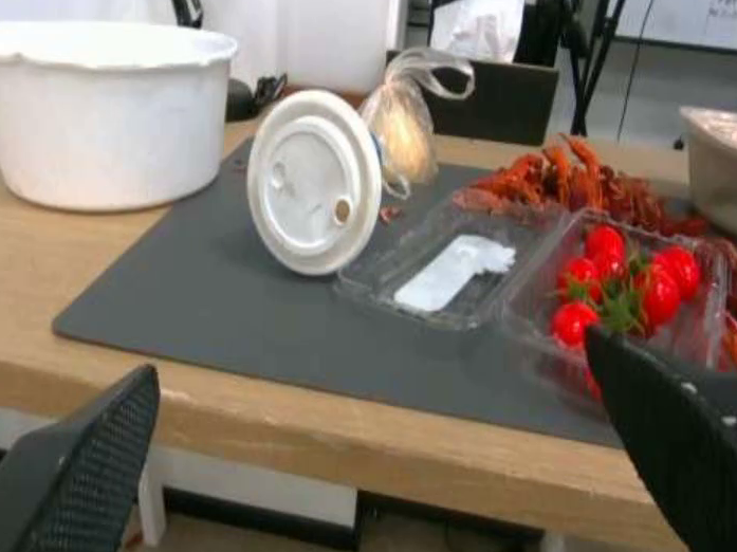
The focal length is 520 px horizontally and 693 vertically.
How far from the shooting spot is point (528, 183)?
19.01 inches

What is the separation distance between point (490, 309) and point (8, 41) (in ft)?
1.491

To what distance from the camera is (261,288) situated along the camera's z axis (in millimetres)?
333

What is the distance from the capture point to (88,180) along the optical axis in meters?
0.387

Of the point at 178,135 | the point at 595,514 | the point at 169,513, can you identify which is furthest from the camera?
the point at 169,513

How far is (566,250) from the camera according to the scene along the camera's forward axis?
0.369 m

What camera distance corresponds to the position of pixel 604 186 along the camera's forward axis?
1.638 ft

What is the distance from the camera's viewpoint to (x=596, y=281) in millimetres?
337

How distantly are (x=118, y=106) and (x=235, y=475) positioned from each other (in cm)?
91.0

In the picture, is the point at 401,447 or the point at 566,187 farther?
the point at 566,187

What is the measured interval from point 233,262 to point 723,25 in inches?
111.79

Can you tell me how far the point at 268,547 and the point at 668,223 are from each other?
0.974 metres

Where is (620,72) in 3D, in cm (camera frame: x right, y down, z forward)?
(124.4, -75.5, 272.1)

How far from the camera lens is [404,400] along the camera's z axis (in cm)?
25.9

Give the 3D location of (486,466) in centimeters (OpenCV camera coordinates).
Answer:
(5.2, 6.3, 22.9)

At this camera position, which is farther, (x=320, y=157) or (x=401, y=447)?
(x=320, y=157)

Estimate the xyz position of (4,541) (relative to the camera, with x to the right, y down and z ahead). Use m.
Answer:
(-0.050, 0.028, 0.065)

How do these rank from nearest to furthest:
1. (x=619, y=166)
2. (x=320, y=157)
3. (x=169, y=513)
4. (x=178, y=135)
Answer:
1. (x=320, y=157)
2. (x=178, y=135)
3. (x=619, y=166)
4. (x=169, y=513)

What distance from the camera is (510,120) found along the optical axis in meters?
0.742

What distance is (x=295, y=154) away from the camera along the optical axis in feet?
1.080

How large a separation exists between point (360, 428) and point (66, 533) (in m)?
0.170

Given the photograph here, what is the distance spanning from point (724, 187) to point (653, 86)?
2588mm

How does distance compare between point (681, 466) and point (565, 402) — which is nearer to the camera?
point (681, 466)
